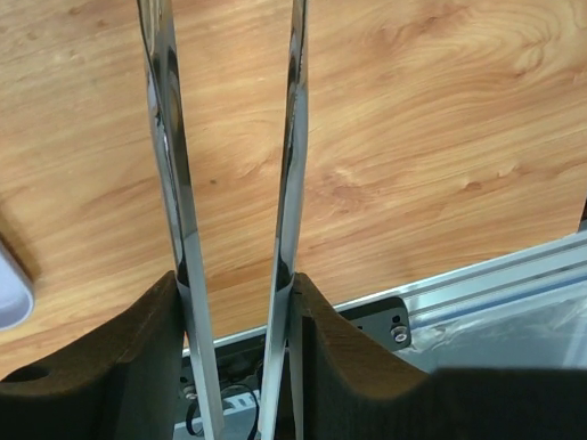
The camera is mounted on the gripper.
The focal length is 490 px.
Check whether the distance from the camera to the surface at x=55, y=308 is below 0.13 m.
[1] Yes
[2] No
2
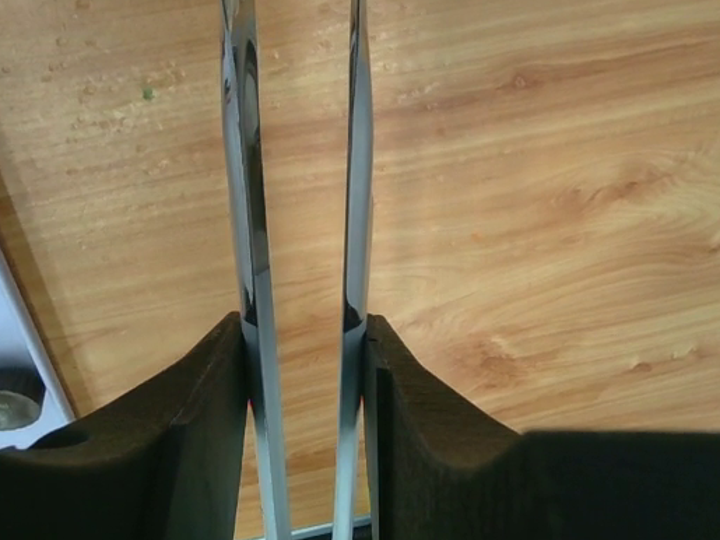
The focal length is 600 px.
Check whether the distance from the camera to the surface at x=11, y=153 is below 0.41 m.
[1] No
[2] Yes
2
